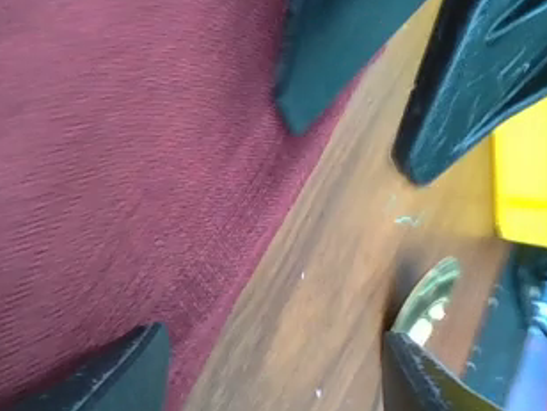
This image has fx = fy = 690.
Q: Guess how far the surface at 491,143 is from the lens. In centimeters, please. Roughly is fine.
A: about 42 centimeters
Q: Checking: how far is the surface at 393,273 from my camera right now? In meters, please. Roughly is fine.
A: about 0.29 meters
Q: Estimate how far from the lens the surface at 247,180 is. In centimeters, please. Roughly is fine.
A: about 18 centimeters
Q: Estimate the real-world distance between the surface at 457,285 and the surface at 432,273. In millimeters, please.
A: about 104 millimeters
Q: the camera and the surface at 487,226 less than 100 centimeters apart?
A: yes
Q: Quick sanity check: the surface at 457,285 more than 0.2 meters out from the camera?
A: yes
